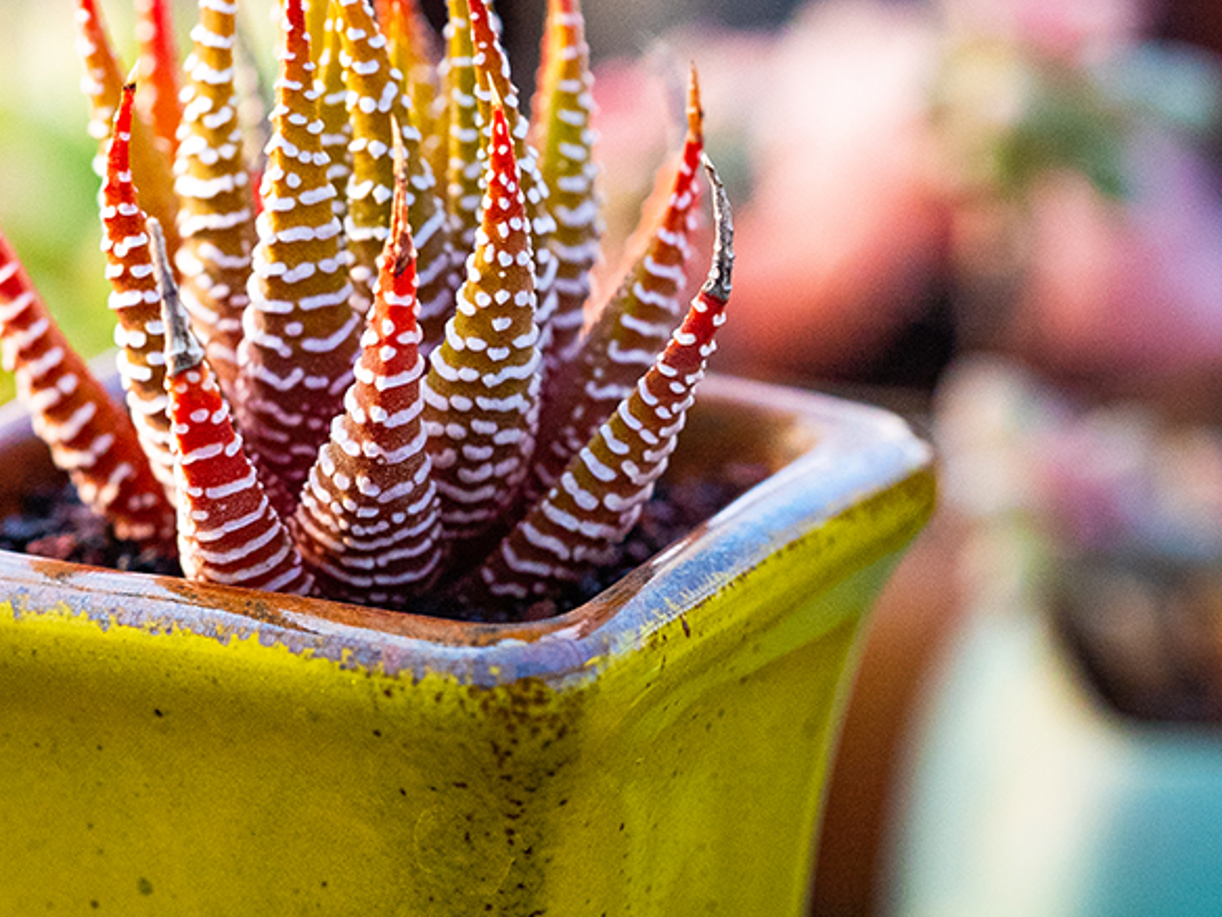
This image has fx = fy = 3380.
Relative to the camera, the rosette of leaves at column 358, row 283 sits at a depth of 0.25 meters.
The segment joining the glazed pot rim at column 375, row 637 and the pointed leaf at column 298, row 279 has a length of 0.03 meters.
